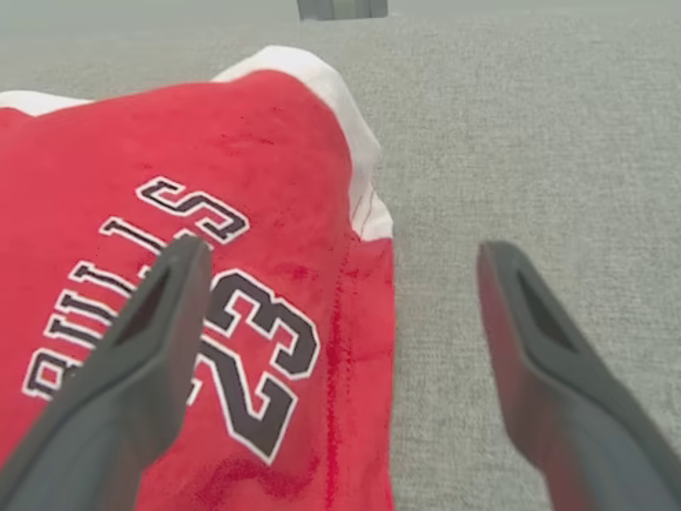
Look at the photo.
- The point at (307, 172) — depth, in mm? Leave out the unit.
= 183
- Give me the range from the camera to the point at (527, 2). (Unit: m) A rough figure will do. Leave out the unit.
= 0.66
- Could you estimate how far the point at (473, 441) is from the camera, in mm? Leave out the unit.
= 180
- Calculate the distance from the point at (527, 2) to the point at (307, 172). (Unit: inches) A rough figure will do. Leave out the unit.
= 22
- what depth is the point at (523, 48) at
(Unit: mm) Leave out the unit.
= 335
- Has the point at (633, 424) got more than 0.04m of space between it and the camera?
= yes
